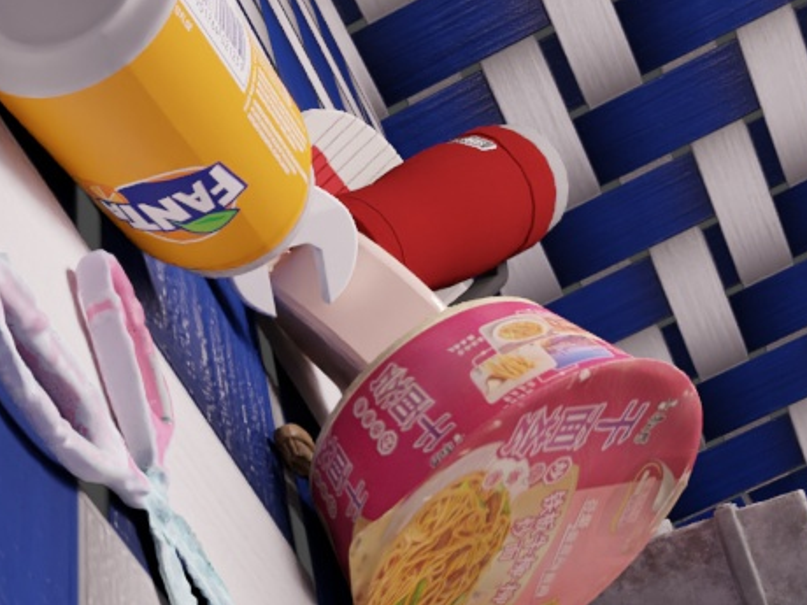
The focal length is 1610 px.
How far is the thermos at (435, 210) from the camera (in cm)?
98.6
